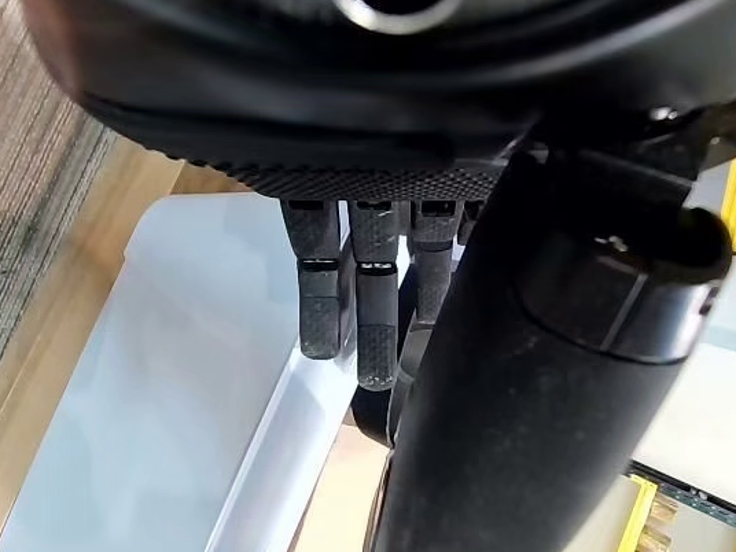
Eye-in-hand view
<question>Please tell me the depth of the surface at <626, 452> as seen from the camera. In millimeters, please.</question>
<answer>66 mm</answer>
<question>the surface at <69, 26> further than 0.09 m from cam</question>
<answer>no</answer>
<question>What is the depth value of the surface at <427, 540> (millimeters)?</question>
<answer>83 mm</answer>
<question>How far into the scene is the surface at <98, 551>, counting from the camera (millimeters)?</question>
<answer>243 mm</answer>
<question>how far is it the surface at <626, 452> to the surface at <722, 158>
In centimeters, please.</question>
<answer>5 cm</answer>
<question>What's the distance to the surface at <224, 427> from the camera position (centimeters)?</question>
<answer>20 cm</answer>
